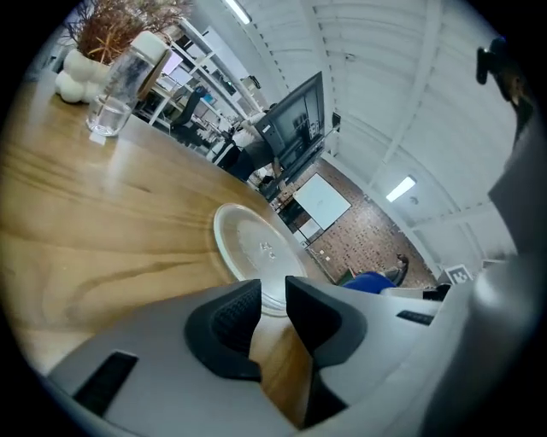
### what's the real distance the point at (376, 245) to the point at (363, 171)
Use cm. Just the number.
216.2

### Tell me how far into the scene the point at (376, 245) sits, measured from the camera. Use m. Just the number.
3.070

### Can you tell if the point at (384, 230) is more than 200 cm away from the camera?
yes

